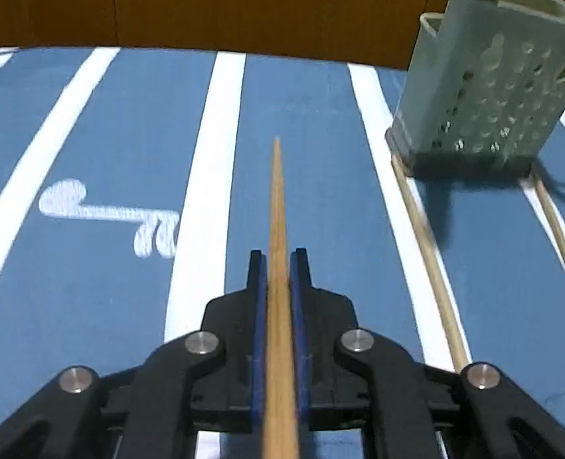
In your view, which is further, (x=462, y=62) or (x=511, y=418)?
(x=462, y=62)

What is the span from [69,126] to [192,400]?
27.8 centimetres

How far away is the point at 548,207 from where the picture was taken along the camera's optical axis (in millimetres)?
277

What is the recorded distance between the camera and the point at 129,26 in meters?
1.274

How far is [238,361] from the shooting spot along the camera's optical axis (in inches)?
3.18

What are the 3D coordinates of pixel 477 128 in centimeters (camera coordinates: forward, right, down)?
(25.6, 13.7, -6.7)

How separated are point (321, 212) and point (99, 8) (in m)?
1.398

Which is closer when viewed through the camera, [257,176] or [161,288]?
[161,288]

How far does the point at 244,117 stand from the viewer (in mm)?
309

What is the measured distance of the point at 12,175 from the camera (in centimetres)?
23.9

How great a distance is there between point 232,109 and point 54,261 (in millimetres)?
183

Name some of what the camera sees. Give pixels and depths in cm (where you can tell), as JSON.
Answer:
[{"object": "pale green perforated utensil holder", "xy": [491, 89], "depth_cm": 22.9}, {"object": "wooden chopstick", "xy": [277, 235]}]

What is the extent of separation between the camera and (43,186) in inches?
9.36

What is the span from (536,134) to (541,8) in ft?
0.325

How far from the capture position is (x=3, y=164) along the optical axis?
24.4 cm

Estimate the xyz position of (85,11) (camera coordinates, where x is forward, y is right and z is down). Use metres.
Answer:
(1.205, -0.729, -0.769)

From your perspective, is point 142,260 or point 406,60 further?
point 406,60

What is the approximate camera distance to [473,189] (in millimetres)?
285
